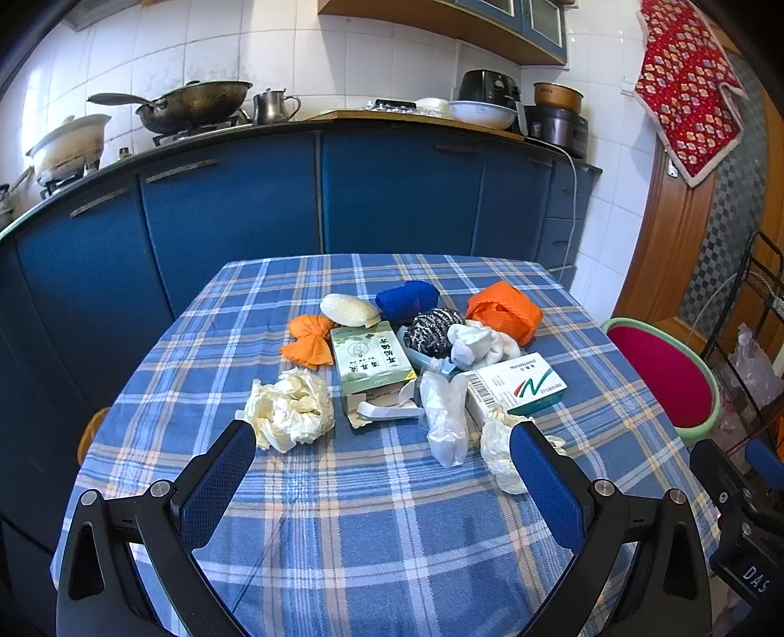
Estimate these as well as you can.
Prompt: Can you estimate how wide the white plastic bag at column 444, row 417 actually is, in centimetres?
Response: 2.7 cm wide.

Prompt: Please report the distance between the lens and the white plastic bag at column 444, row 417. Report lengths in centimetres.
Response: 19.1 cm from the camera.

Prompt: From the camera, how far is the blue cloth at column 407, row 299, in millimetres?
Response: 309 mm from the camera.

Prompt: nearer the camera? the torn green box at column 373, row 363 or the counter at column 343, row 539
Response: The closer one is the counter.

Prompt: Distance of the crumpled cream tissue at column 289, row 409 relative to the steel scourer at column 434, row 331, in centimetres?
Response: It comes to 14.3 cm.

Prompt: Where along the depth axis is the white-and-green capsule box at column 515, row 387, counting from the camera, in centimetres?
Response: Looks like 22.9 cm.

